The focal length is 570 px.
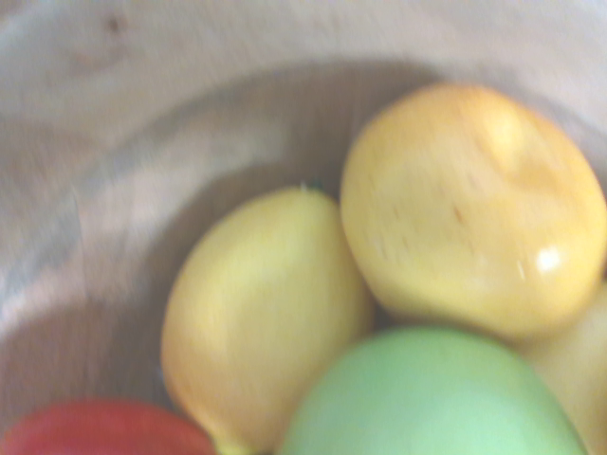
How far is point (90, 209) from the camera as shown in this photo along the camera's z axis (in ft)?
0.730

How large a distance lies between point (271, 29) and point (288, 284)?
9.8cm

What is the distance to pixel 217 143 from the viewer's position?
22.9cm

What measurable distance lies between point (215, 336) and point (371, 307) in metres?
0.056

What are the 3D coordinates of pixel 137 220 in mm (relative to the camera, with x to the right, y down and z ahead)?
(-66, -1, 227)

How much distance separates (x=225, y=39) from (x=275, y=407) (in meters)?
0.136

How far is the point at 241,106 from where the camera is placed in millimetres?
227

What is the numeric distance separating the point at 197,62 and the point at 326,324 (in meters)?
0.110

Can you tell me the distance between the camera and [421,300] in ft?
0.619

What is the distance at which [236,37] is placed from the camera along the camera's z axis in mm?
220

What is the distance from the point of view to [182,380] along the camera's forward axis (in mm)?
202

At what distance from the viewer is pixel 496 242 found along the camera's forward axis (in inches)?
7.12

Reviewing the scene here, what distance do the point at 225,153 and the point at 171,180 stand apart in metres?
0.024

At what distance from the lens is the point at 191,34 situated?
0.713ft

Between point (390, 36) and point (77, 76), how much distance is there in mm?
119

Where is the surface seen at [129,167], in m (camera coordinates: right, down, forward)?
(-0.068, -0.021, 0.223)

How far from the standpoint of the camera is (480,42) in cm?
22.9

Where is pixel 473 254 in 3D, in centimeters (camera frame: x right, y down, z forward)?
(5.3, 1.0, 18.1)
